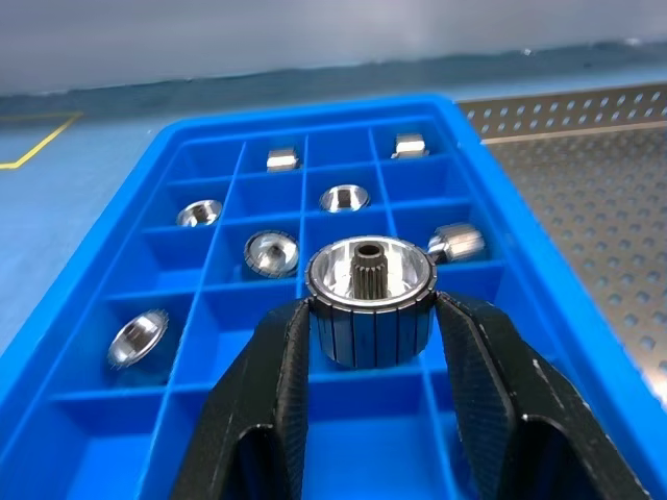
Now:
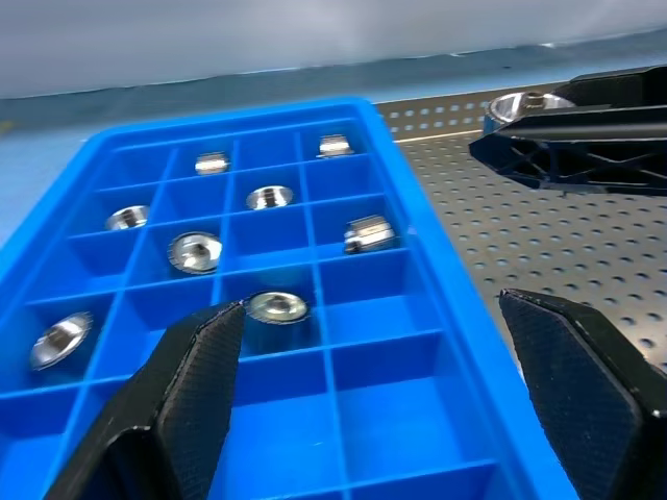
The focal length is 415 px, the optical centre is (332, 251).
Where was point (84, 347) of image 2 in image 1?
[161, 348]
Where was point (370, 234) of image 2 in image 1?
[460, 243]
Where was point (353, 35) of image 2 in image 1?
[420, 31]
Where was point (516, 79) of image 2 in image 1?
[601, 79]
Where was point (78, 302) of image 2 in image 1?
[154, 300]
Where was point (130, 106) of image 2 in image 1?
[193, 100]
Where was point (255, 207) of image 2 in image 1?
[330, 208]
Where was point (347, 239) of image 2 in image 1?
[432, 247]
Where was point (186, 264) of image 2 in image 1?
[260, 264]
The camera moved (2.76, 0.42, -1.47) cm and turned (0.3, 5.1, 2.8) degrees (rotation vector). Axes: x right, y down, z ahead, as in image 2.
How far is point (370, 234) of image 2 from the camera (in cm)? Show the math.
In image 1: (460, 243)
Lens distortion: small
Without the rotation = (460, 243) rotated by (-0.3, -5.1, -2.8) degrees = (420, 240)
Shift in x = 420 - 370 = 50 px
Pixels from centre = 420 - 332 = 88 px
Depth = (focal length × move right - pixels from centre × move ahead) / shift = (415 × 2.76 - 88 × (-1.47)) / 50 = (1145.4 - (-129.36)) / 50 = 1274.76 / 50 = 25.5 cm
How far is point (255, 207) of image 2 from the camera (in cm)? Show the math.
In image 1: (330, 208)
Lens distortion: small
Without the rotation = (330, 208) rotated by (-0.3, -5.1, -2.8) degrees = (291, 211)
Shift in x = 291 - 255 = 36 px
Pixels from centre = 291 - 332 = -41 px
Depth = (focal length × move right - pixels from centre × move ahead) / shift = (415 × 2.76 - (-41) × (-1.47)) / 36 = (1145.4 - 60.27) / 36 = 1085.13 / 36 = 30.1 cm
